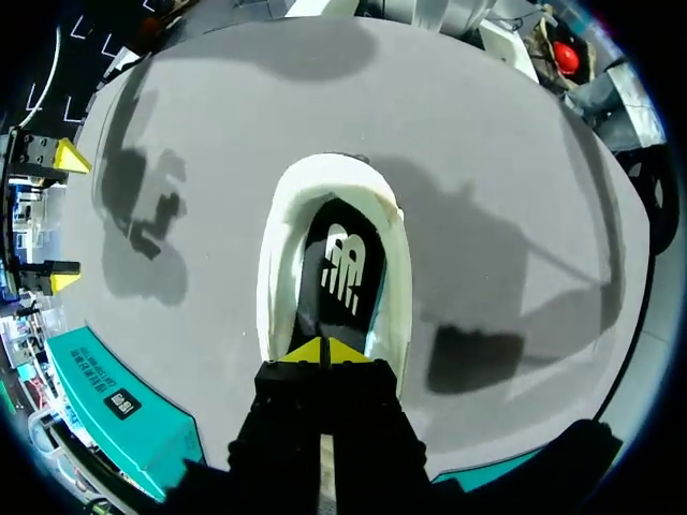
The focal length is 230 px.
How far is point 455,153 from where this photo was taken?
0.589 feet

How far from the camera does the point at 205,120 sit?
20.2 cm

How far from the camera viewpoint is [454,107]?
17.5cm

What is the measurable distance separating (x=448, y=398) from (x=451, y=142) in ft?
0.890

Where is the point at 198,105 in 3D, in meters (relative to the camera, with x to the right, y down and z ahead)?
(-0.172, -0.190, 0.202)

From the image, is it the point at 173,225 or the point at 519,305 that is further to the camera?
the point at 173,225

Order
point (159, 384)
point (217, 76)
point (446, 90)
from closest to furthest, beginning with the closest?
1. point (446, 90)
2. point (217, 76)
3. point (159, 384)

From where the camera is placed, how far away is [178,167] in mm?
209

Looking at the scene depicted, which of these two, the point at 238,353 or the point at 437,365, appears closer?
the point at 437,365

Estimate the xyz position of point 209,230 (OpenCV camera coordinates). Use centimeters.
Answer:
(-12.8, -2.6, 20.8)

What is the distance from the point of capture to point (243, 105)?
0.197m

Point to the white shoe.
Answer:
[281, 247]

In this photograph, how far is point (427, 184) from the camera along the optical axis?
7.28 inches

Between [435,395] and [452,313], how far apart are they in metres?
0.098

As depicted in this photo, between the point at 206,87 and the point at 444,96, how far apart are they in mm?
289

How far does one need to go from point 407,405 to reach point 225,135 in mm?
352

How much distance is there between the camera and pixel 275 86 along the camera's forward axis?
0.192 meters

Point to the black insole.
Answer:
[341, 269]

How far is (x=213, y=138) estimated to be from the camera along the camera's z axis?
7.98 inches
